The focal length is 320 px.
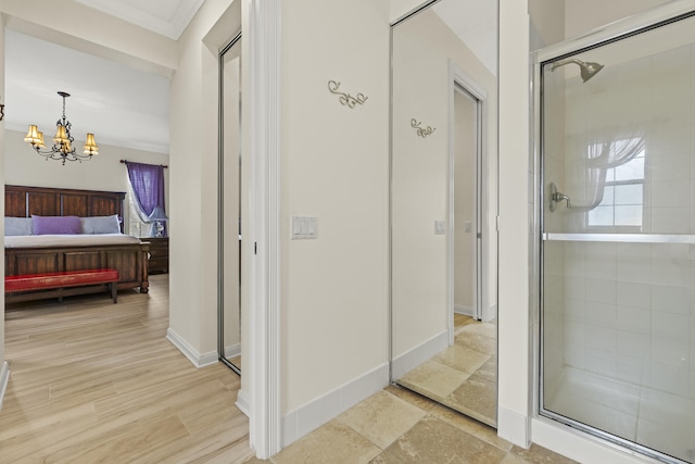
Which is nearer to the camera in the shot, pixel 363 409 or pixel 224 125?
pixel 363 409

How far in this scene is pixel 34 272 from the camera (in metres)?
4.00

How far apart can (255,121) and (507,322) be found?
1.52m

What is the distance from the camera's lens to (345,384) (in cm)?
178

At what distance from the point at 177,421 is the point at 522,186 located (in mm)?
2127

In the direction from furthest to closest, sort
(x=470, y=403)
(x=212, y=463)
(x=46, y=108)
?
(x=46, y=108), (x=470, y=403), (x=212, y=463)

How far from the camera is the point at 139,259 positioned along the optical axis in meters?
4.66

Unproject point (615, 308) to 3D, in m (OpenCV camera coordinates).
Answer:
(1.39, 0.40, 1.65)

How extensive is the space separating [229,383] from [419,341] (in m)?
1.29

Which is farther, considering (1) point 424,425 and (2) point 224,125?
(2) point 224,125

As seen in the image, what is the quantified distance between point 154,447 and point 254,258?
1023mm

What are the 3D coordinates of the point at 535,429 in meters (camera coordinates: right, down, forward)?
(0.89, 0.93, 1.50)

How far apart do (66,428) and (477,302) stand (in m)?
2.25

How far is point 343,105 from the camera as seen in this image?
5.78 feet

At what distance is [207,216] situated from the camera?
2.38 meters

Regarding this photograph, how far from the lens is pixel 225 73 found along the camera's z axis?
2428 millimetres

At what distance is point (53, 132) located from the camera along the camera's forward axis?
5930 millimetres

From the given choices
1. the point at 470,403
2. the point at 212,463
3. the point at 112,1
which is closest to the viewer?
the point at 212,463

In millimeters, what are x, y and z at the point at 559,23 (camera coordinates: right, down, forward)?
(1152, -1131, 1725)

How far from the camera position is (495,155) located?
1594mm

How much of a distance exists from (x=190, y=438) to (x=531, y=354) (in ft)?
5.55

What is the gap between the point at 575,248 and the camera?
1.68 meters

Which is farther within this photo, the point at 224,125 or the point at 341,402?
the point at 224,125
